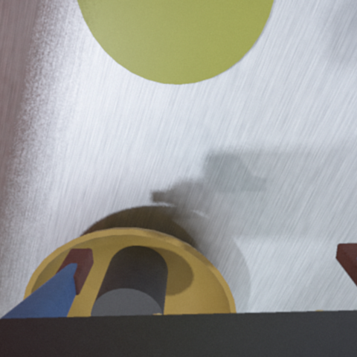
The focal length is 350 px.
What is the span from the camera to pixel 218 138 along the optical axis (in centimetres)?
18.1

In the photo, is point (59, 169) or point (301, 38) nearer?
point (301, 38)

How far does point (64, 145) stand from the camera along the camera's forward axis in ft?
0.607

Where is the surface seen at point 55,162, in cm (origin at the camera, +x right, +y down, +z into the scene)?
(-6.5, -0.9, 18.8)

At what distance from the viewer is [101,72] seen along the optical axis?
0.172 metres

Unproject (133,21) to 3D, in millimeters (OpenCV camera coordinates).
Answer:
(-21, -71, 159)

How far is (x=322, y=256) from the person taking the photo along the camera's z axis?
20.3 centimetres

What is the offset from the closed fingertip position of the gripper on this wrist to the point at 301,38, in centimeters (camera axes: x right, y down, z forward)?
(4.4, -9.5, 2.7)

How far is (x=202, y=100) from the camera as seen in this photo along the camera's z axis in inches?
6.86

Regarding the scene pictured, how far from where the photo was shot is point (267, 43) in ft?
0.538

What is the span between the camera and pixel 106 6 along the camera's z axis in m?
0.158

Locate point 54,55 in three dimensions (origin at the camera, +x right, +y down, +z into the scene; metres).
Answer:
(-0.059, -0.059, 0.170)

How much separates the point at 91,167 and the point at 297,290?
143mm

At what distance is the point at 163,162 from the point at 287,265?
0.319 feet

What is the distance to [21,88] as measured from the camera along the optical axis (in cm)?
17.6

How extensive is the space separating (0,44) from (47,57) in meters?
0.022

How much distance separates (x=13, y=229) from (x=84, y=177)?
2.13 inches

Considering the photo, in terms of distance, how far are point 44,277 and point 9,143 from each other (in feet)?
0.236

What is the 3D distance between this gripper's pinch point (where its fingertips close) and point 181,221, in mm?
64

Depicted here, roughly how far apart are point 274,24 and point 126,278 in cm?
13.9

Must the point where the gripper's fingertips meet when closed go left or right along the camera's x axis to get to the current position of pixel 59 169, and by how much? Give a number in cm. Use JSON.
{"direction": "left", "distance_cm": 7.8}

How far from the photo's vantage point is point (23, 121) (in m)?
0.181
